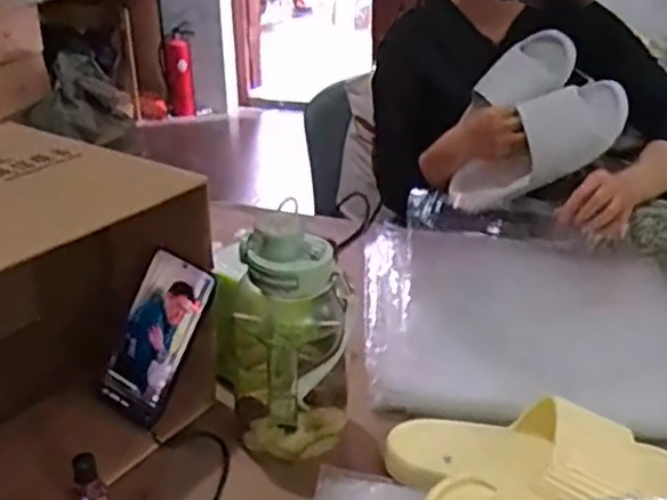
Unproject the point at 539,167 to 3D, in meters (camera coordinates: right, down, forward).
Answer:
(0.285, -0.115, 1.080)

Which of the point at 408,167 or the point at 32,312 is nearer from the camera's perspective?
the point at 32,312

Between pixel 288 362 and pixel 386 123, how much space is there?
765mm

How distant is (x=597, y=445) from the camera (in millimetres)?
655

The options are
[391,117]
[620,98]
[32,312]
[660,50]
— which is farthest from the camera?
[660,50]

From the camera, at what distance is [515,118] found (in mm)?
1088

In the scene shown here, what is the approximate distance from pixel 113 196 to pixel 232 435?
0.835ft

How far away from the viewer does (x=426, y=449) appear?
2.256 ft

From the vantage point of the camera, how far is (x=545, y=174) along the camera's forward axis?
42.49 inches

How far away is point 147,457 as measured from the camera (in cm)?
68.9

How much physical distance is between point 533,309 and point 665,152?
0.40m

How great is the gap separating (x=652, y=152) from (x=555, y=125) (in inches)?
5.93

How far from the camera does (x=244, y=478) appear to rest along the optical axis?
672 mm

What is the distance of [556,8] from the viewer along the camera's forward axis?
3.795 ft

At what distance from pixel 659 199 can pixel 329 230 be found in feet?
1.49

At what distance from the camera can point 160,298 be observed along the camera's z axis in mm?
699

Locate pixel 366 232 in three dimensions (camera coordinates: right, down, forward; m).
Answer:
(0.046, -0.025, 1.094)

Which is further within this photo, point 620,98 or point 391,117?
point 391,117

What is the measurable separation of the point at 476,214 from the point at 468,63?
30.4cm

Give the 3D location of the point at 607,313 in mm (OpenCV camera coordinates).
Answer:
(302, 70, 867)

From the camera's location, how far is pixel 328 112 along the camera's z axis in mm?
1586

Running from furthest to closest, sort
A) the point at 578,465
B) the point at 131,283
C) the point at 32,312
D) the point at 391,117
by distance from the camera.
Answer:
1. the point at 391,117
2. the point at 32,312
3. the point at 131,283
4. the point at 578,465

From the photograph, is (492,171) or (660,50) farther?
(660,50)
